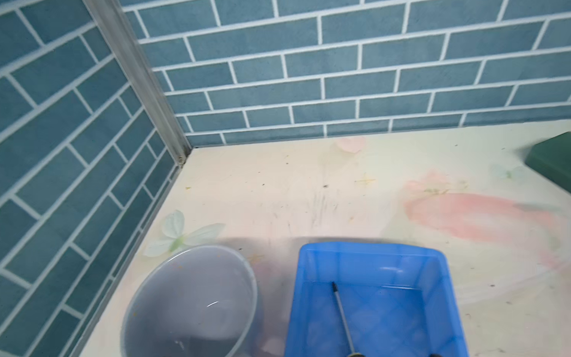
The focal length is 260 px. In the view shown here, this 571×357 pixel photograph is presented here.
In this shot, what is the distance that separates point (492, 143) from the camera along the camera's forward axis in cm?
39.6

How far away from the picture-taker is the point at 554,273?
240mm

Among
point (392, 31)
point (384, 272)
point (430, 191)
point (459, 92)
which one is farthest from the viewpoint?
point (459, 92)

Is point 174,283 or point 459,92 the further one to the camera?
point 459,92

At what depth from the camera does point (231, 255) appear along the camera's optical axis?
0.238 metres

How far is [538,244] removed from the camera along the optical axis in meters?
0.265

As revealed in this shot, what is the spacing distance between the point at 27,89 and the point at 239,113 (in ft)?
0.943

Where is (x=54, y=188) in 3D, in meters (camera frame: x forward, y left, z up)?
(0.348, 0.298, -0.014)

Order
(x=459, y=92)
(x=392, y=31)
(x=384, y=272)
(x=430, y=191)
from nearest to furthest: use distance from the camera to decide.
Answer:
(x=384, y=272) → (x=430, y=191) → (x=392, y=31) → (x=459, y=92)

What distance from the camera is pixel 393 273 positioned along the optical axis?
0.808 ft

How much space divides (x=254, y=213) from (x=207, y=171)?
151 millimetres

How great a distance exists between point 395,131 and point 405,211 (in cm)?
20.7

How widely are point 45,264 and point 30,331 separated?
0.072m

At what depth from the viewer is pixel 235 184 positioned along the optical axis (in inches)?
17.32

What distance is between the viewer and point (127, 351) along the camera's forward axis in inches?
7.56

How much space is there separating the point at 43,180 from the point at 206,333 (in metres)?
0.277

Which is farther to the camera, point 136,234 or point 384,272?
point 136,234

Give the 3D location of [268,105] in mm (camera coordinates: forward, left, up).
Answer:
(499, 30, 126)

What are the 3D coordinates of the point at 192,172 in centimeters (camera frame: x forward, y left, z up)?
(48.6, 17.2, 0.7)

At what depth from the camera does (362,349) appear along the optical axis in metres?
0.222

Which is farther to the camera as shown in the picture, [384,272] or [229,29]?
[229,29]

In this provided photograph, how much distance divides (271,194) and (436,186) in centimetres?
24.4

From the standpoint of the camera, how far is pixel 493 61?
0.395m
